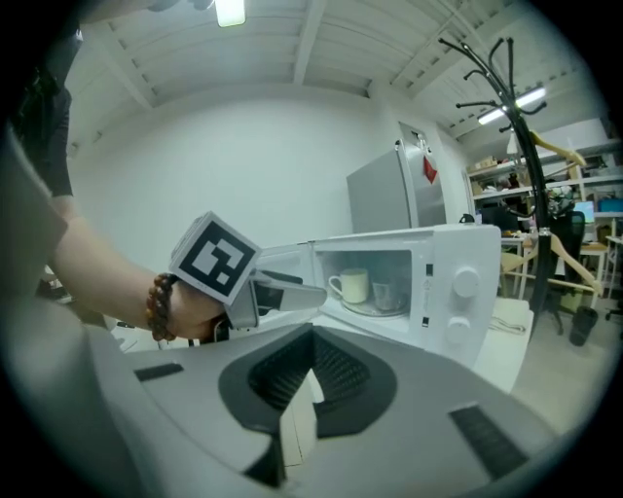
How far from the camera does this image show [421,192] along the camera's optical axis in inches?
26.38

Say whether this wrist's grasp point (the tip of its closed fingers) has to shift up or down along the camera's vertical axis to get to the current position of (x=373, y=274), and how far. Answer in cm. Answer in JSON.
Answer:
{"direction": "down", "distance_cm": 5.8}

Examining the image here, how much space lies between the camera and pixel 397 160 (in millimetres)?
682

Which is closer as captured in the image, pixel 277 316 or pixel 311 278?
pixel 277 316

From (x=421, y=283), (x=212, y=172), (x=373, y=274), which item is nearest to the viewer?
(x=421, y=283)

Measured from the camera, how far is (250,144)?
39.92 inches

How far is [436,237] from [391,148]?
5.292ft

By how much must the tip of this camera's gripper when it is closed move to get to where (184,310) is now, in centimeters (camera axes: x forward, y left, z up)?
(0.5, 11.8, -1.1)

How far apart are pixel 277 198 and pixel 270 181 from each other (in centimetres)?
15.5

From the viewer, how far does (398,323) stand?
282mm

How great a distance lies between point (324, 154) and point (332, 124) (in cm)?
38.8

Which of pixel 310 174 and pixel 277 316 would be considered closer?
pixel 277 316

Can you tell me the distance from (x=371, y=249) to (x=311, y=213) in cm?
89.6

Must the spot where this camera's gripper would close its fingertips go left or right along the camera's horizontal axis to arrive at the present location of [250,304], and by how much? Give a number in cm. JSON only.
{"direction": "left", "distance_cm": 5.5}

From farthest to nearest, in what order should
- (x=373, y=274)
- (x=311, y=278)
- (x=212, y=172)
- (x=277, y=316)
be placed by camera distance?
(x=212, y=172), (x=373, y=274), (x=311, y=278), (x=277, y=316)

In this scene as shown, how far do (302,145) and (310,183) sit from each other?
14.22 inches

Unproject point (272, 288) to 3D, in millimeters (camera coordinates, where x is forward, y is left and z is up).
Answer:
(159, 44, -48)

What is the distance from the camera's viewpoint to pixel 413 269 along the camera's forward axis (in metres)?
0.231

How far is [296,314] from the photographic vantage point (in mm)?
417

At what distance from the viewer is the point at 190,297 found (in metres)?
0.116

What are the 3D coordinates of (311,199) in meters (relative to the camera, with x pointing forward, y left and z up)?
(1.138, -0.001, 0.369)

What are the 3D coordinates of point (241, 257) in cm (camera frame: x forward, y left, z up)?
(13.1, 6.5, -1.1)

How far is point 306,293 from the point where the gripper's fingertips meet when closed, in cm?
7.3

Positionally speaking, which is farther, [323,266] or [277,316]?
[323,266]

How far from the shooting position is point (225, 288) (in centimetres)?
12.0

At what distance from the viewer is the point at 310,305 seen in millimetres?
186

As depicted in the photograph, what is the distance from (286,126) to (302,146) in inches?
9.66
